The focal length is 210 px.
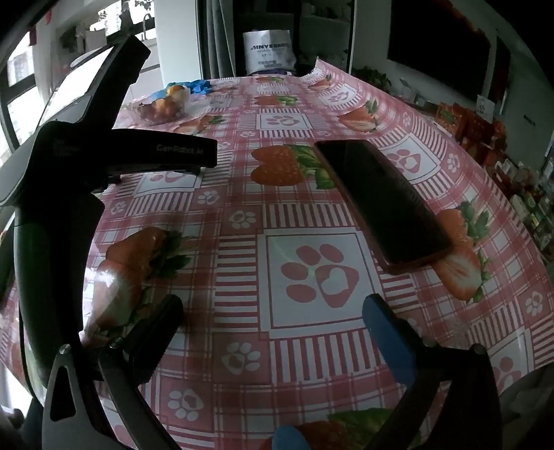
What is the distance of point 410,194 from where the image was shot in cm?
15.8

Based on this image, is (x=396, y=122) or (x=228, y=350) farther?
(x=396, y=122)

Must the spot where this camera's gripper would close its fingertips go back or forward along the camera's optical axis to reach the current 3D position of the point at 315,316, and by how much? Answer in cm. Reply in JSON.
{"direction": "back", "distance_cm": 1.9}

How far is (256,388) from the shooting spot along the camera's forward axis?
0.09 metres

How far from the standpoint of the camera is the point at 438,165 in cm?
16.2

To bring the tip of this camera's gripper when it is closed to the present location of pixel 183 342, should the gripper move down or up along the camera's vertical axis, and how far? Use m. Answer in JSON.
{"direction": "down", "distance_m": 0.021}

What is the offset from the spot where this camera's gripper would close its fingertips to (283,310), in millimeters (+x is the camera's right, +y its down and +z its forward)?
(6, 4, -17)

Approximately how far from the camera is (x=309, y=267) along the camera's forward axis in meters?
0.13

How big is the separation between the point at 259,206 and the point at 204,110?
0.942ft

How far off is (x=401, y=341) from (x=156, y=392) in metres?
0.12

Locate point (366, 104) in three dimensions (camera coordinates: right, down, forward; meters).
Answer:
(0.158, -0.222, 0.280)

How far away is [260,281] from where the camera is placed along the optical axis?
12.4 cm

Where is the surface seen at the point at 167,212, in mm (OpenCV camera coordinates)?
(-87, -21, 161)

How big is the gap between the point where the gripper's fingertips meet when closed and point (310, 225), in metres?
0.06

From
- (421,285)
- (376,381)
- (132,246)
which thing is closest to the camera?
(376,381)

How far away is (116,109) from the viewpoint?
0.08m

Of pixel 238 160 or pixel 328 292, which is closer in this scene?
pixel 328 292

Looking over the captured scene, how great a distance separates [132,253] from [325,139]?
0.792 feet

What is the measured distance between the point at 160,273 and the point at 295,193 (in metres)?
0.12

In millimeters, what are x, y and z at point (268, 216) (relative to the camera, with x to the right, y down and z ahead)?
(-2, -15, 157)

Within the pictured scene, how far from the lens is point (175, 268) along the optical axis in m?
0.13

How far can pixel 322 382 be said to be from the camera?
0.283 ft

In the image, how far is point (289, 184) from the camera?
0.18 metres

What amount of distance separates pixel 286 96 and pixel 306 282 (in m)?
0.41

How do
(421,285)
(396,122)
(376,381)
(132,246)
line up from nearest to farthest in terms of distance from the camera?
(376,381) < (421,285) < (132,246) < (396,122)

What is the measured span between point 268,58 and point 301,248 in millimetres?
1399

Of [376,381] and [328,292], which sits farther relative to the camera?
[328,292]
